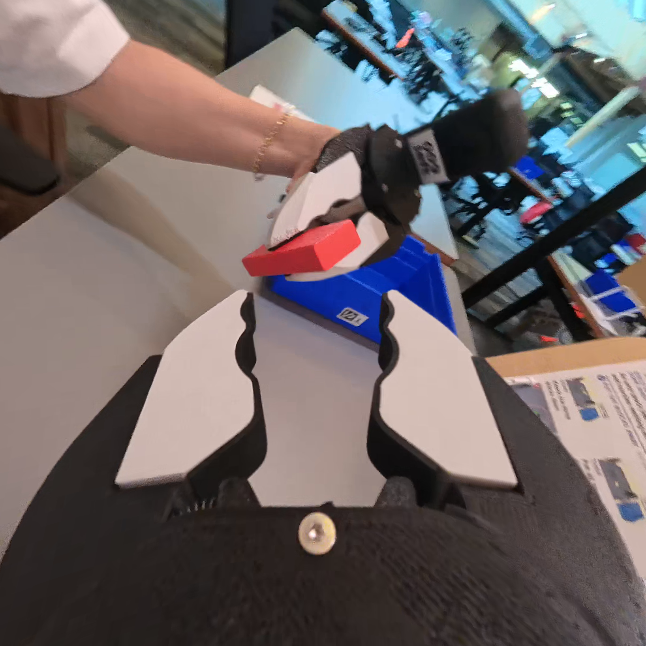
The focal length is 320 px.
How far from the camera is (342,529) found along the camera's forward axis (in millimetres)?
52

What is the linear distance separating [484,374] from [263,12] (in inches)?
53.89

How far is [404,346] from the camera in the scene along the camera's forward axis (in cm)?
9.6

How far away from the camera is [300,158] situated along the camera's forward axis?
0.297 m

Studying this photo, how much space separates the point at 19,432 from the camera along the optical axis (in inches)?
9.81

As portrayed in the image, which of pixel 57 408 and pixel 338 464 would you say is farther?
pixel 338 464

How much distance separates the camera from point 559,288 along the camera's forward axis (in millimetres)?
1891

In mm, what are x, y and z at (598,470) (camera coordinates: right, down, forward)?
(256, 136, 306)

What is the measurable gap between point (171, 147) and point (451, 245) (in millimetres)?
822

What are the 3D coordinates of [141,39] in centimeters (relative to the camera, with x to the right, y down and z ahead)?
(-125.1, -196.1, 209.0)

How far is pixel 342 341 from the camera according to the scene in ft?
1.652

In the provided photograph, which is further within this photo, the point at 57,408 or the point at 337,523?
the point at 57,408

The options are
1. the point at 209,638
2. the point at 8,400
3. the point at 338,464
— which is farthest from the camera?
the point at 338,464

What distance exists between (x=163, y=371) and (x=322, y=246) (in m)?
0.099

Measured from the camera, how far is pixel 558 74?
4919 mm

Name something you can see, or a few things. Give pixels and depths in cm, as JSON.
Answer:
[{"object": "red block", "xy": [307, 248], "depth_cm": 16.0}, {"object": "printed sheet", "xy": [615, 446], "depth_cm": 31.1}, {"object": "grey table", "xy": [61, 301], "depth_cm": 31.2}, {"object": "blue bin", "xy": [352, 296], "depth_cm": 45.4}]

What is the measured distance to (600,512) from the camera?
0.059 m

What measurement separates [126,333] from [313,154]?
0.863 ft
